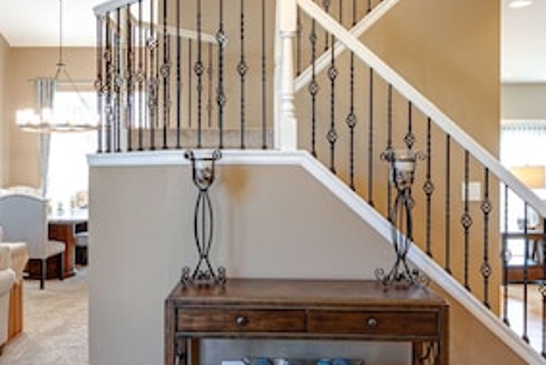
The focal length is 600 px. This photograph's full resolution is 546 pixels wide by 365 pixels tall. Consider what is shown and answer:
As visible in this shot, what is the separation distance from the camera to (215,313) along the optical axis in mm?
2668

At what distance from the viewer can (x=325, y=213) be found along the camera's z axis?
3115mm

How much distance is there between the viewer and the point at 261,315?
2.67 metres

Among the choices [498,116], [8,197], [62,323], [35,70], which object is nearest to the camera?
[498,116]

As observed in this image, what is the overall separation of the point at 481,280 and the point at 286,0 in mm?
2455

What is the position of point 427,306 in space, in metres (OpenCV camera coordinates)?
(0.66, 0.53, 2.64)

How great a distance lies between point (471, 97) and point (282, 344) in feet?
7.44

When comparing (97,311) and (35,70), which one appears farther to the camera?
(35,70)

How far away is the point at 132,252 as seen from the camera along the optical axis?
3.39m

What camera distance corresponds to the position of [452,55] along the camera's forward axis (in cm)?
428

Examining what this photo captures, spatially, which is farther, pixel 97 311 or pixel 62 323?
pixel 62 323

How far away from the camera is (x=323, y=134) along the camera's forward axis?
14.6ft

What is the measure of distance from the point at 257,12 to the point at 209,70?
0.71 m

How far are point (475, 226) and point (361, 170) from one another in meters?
0.86

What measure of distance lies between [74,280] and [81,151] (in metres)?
2.80

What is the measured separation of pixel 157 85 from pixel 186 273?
4.73ft

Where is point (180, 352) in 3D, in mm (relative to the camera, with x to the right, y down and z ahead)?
(-474, 855, 3015)

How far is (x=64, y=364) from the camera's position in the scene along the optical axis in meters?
4.06

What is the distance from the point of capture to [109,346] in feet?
11.8

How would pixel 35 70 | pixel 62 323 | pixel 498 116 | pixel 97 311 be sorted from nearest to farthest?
pixel 97 311
pixel 498 116
pixel 62 323
pixel 35 70

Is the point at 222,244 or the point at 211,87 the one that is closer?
the point at 222,244

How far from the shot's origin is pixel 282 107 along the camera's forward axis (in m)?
3.15

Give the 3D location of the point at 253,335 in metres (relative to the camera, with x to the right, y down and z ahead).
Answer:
(-0.09, 0.67, 2.67)
